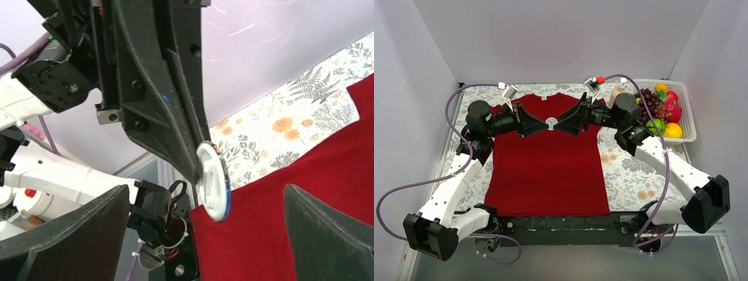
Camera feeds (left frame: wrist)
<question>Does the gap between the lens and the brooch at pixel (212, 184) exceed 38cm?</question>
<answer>No</answer>
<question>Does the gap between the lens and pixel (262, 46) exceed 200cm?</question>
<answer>No</answer>
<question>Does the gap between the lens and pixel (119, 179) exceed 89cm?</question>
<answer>No</answer>
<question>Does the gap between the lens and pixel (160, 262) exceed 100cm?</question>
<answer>No</answer>
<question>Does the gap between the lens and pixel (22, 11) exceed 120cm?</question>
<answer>No</answer>
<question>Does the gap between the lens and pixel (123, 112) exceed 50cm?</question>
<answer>No</answer>
